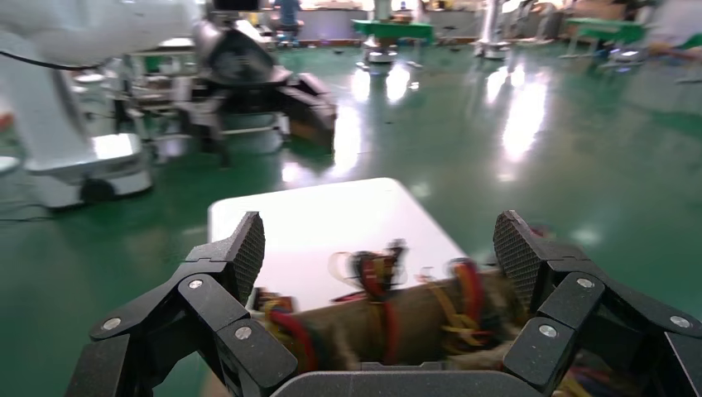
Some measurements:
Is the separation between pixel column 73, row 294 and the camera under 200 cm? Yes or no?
yes
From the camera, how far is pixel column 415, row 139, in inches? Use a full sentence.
Seen from the camera, pixel column 415, row 139 lies at a depth of 107.9 in.
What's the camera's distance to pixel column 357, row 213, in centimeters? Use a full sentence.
In this image, the depth of pixel column 357, row 213 is roughly 98.2 cm.
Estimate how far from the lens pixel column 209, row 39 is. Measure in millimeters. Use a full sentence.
From where the picture was taken, pixel column 209, row 39 is about 366 mm away.
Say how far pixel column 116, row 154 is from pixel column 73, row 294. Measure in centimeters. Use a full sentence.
The estimated distance from pixel column 73, row 294 to pixel column 116, row 154 is 72.1 cm.
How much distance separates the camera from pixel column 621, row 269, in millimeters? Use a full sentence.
Seen from the camera, pixel column 621, row 269 lies at a depth of 1654 mm.
